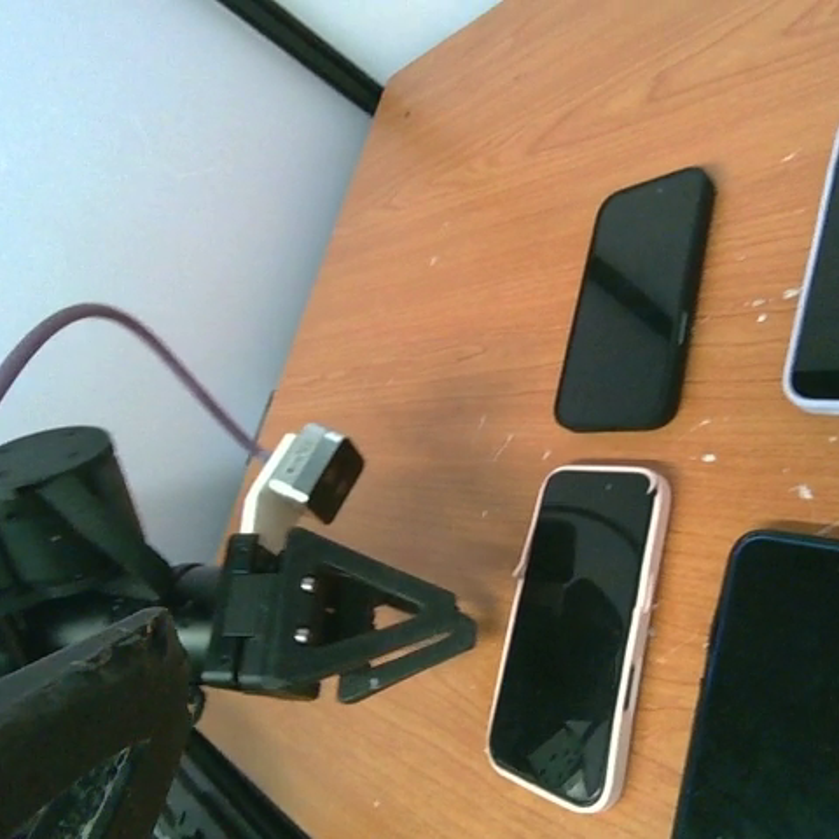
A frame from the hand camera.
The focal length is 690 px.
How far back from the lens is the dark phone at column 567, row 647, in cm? Around 31.8 cm.
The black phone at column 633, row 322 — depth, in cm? Around 36.3 cm.
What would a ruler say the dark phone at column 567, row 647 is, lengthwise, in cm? Around 14.6 cm.
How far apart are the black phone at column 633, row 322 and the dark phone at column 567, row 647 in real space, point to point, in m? Around 0.168 m.
